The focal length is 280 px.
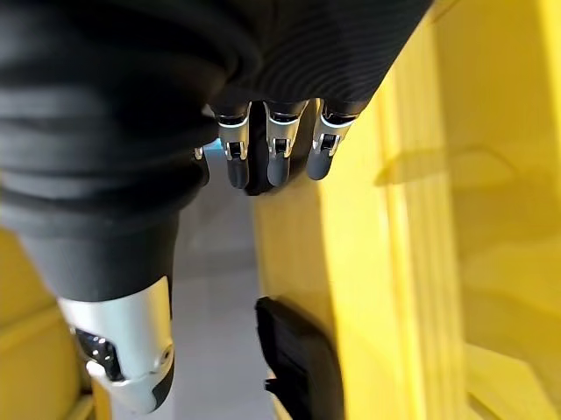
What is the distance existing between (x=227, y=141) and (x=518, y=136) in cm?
44.0

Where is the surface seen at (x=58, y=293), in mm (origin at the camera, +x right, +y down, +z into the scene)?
(-48, 16, 63)

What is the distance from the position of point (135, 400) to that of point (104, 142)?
0.237ft

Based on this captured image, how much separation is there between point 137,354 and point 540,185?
0.496 m

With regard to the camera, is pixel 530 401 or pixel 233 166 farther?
pixel 530 401

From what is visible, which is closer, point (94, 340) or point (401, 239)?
point (94, 340)

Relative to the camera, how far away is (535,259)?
37.7 cm

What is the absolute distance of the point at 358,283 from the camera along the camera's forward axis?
25.7 centimetres

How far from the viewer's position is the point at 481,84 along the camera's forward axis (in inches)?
16.40

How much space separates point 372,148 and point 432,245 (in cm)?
8.6

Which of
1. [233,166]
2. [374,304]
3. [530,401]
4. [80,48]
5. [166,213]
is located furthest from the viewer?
[530,401]

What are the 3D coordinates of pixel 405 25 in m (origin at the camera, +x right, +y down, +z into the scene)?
(0.032, -0.046, 0.064)

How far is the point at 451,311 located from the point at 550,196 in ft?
0.965

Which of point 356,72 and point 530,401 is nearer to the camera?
point 356,72

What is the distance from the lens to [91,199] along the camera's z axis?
0.167ft

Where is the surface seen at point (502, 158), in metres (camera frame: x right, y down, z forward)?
(0.344, -0.095, 0.402)

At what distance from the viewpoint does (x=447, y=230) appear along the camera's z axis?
7.87 inches

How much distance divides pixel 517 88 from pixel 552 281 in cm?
26.3

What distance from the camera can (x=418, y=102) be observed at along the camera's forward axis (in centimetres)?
19.8

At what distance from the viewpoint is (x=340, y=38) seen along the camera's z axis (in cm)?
6.5

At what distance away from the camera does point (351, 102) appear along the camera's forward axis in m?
0.100

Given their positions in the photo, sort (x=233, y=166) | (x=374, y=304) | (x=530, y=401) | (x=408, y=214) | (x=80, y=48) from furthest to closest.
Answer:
(x=530, y=401) > (x=374, y=304) > (x=408, y=214) > (x=233, y=166) > (x=80, y=48)

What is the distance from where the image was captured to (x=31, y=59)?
1.53 inches
